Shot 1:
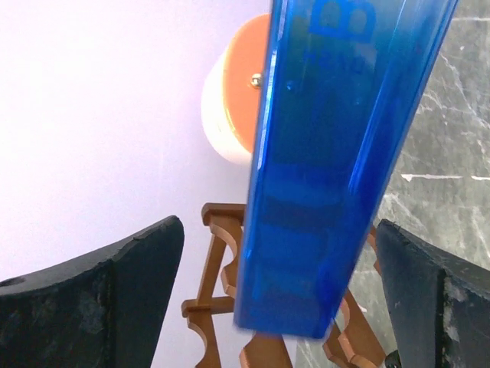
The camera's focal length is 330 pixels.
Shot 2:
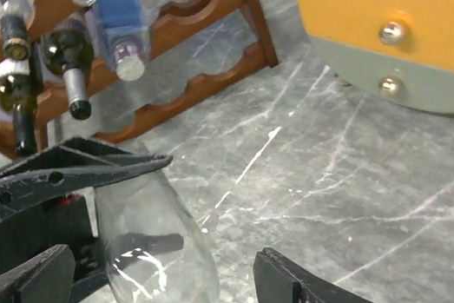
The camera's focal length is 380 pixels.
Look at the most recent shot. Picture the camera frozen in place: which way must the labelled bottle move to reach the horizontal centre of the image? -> right
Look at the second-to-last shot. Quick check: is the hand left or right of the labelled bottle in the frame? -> left
